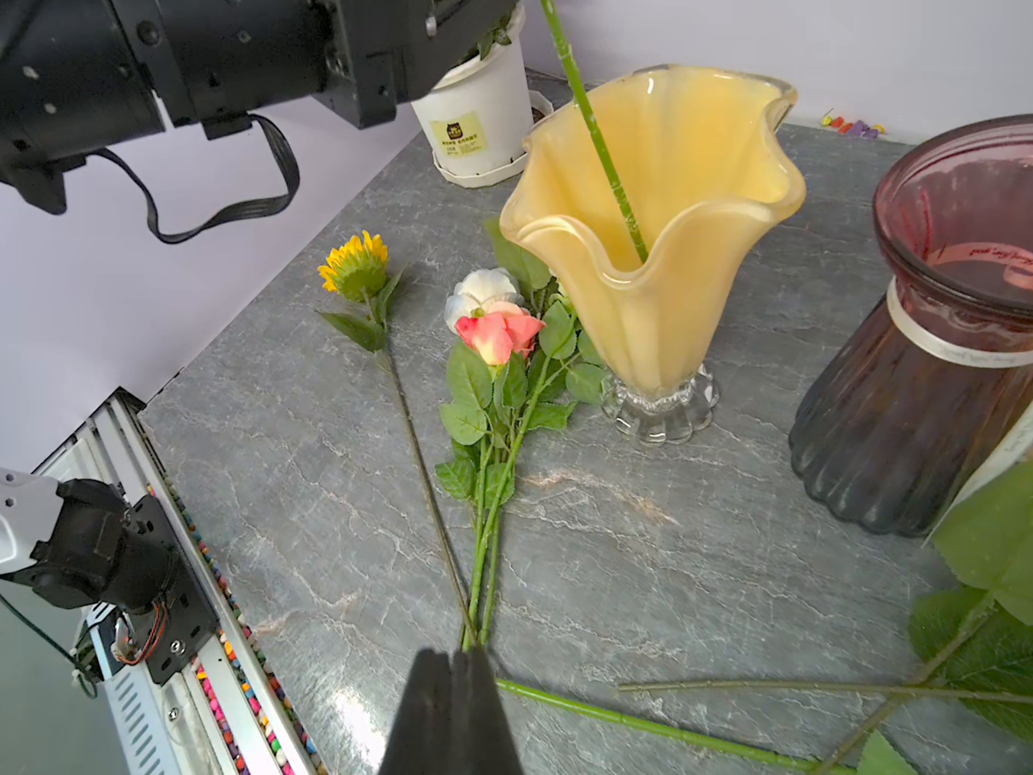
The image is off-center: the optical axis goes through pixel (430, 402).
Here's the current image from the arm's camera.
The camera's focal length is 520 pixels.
[request] Roughly where is the yellow vase relative to the camera, in centimeters? Use x right, y down, z forward for the axes and give x, y, z.
[reply] (14.4, -10.6, 27.6)
[request] Roughly where is the small sunflower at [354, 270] relative to the camera, in centimeters? Use x right, y down, z forward for the axes and give x, y, z.
[reply] (-9.9, -12.6, 58.5)
[request] The camera defines the axes x right, y down, z forward. What's the position of the pink rose relative to it in centimeters?
[reply] (4.8, -4.5, 45.0)
